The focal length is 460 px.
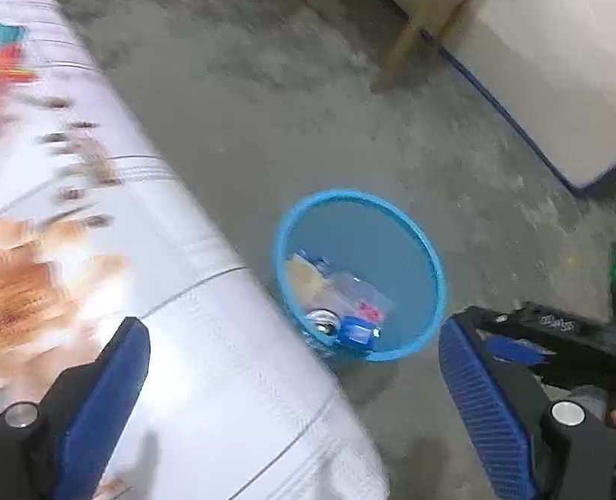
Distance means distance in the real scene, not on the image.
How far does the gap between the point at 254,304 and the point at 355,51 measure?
1.154 meters

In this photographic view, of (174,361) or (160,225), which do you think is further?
(160,225)

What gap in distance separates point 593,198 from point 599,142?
10.04 inches

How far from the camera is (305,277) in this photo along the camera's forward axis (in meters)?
0.687

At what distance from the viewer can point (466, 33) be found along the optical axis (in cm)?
130.8

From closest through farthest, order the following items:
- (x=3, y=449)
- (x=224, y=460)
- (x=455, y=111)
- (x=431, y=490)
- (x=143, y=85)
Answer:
(x=3, y=449), (x=224, y=460), (x=431, y=490), (x=143, y=85), (x=455, y=111)

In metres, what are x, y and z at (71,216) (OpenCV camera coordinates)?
(-0.132, -0.017, 0.234)

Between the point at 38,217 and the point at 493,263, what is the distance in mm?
1007

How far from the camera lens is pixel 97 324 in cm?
21.5

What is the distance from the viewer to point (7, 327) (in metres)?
0.196

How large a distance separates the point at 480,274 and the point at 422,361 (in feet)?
0.915

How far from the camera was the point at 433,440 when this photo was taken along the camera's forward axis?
2.576ft

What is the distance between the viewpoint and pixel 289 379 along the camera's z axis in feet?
0.806

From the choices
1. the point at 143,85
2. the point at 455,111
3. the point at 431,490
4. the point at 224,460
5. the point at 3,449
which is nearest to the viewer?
the point at 3,449

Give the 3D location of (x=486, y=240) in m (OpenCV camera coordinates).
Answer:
(0.430, -0.017, 1.064)

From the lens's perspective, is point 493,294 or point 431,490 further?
point 493,294

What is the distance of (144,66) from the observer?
949 millimetres

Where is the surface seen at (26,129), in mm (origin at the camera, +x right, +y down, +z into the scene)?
(-178, -73, 246)

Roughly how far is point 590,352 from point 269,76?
3.227 ft

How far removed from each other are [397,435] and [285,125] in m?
0.687

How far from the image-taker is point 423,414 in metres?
0.804

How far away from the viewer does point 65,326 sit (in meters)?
0.208

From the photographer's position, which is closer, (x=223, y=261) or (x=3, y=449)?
(x=3, y=449)
